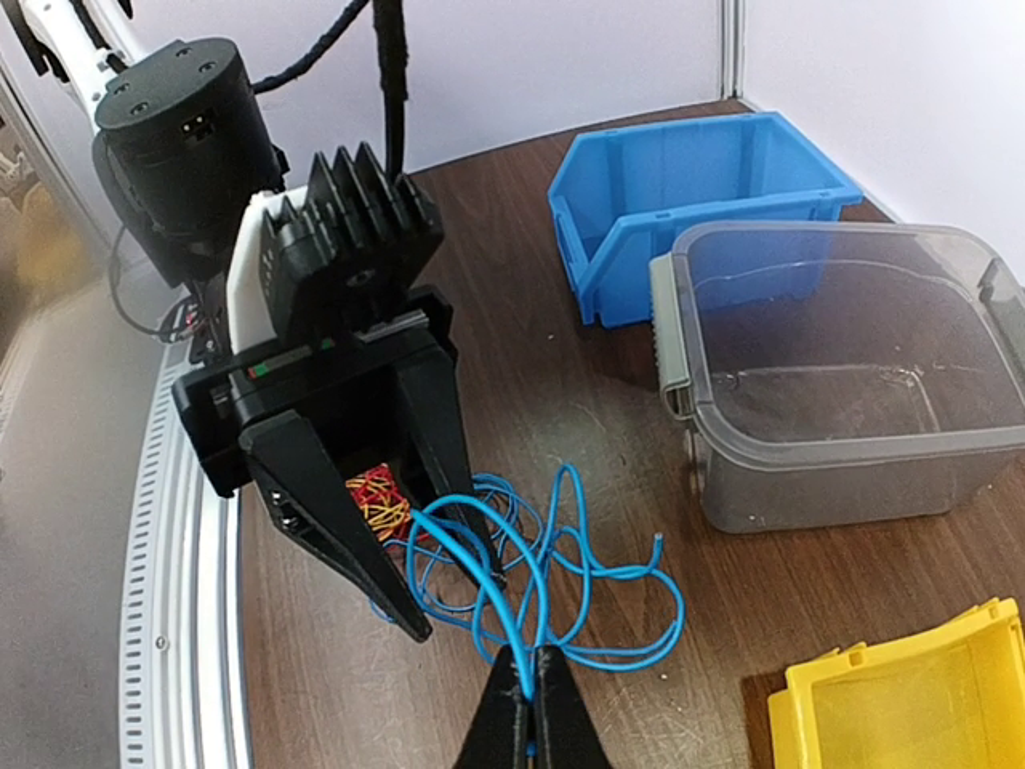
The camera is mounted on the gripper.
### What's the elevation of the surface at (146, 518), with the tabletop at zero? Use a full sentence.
Measured up from the tabletop, the surface at (146, 518) is at 0.000 m.

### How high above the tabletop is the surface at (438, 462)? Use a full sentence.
Relative to the tabletop, the height of the surface at (438, 462) is 0.196 m.

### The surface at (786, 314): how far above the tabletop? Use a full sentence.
Measured up from the tabletop, the surface at (786, 314) is at 0.062 m.

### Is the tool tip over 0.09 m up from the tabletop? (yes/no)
yes

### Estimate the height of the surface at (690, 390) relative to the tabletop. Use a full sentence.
The surface at (690, 390) is 0.131 m above the tabletop.

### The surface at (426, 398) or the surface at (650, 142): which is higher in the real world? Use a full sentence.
The one that's higher is the surface at (426, 398).

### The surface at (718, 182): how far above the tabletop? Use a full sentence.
Relative to the tabletop, the height of the surface at (718, 182) is 0.046 m.

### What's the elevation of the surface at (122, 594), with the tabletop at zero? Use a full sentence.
The surface at (122, 594) is 0.000 m above the tabletop.

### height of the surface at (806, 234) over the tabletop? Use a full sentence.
Measured up from the tabletop, the surface at (806, 234) is at 0.128 m.

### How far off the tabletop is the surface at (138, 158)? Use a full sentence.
The surface at (138, 158) is 0.293 m above the tabletop.

